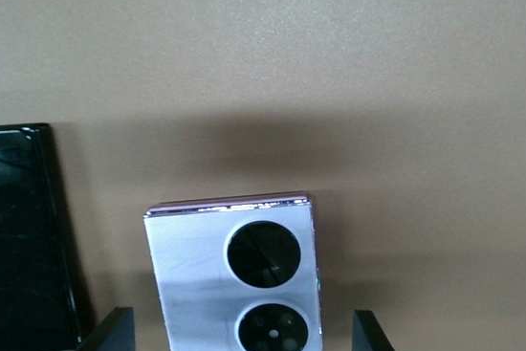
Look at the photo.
Relative to the gripper's fingertips, the lavender-white phone at pixel 235,292 is positioned zero centimetres left, one centimetre up and zero centimetres forward.
Relative to the gripper's fingertips, the long black slab phone at pixel 12,251 is positioned eleven centimetres left, three centimetres up and one centimetre forward.
